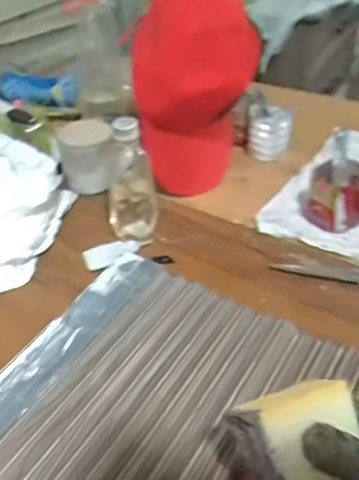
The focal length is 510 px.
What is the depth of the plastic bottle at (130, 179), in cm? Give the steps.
Opposite edges: (133, 116), (133, 239)
Actual size ~ 15.9 cm
Size in pixels = 239 - 116 = 123 px
Distance = focal length * actual size / size in pixels = 510 * 15.9 / 123 = 65.9 cm
